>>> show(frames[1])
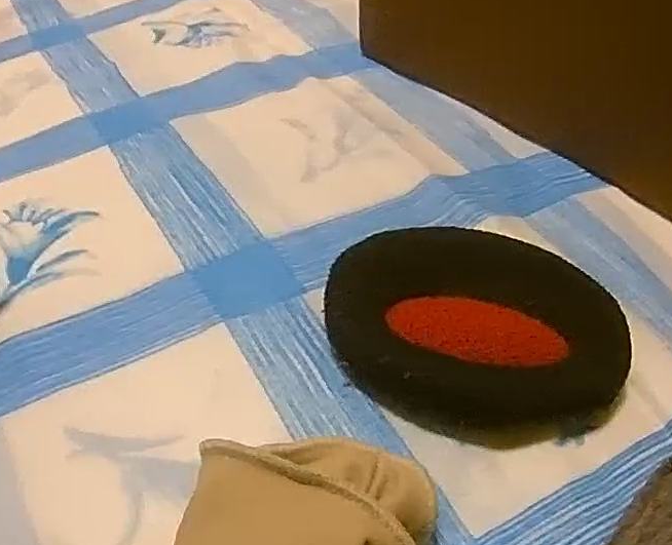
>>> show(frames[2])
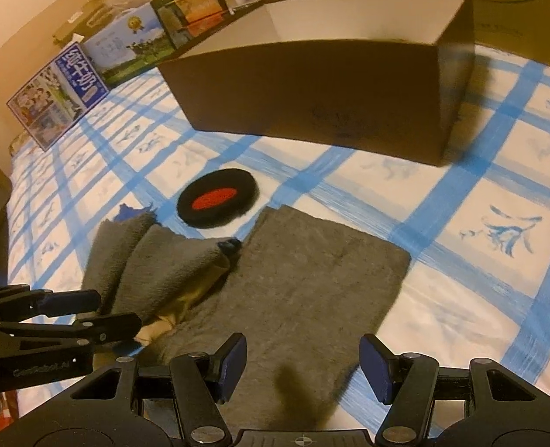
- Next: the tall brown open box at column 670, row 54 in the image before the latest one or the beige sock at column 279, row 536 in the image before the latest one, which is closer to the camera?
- The closer one is the beige sock.
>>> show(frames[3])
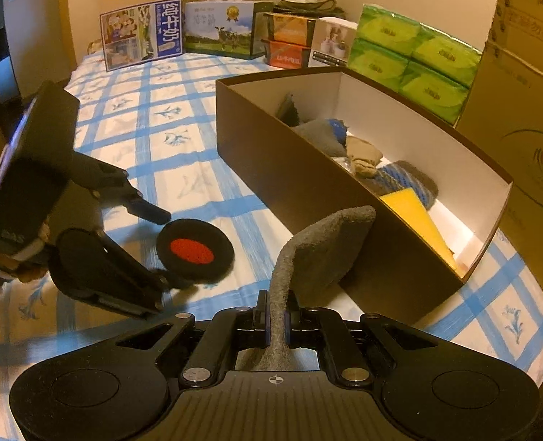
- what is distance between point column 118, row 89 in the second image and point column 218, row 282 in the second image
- 898 millimeters or so.
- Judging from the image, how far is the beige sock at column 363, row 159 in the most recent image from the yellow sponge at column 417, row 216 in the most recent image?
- Roughly 145 millimeters in a straight line.
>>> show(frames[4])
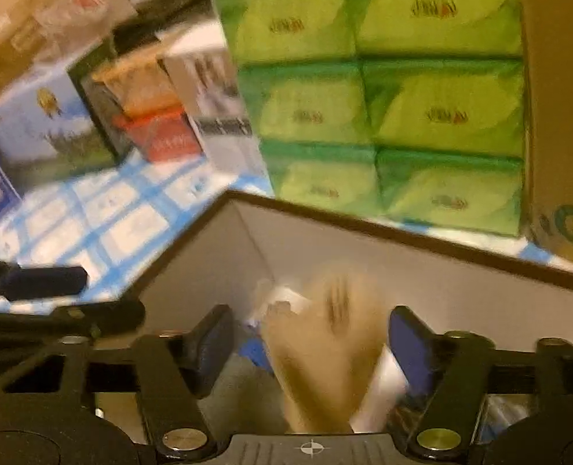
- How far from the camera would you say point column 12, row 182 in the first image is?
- That's 280 millimeters.
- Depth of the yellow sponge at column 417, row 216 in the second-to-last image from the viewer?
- Approximately 267 millimeters.
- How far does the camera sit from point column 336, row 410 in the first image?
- About 200 millimeters.
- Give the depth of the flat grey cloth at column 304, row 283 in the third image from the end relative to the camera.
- It's about 229 millimeters away.
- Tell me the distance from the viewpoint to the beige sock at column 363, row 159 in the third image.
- Maybe 380 millimeters.
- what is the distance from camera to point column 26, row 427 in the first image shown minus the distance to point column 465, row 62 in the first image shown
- I'd say -113 millimeters.
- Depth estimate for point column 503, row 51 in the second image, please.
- The depth is 359 millimeters.
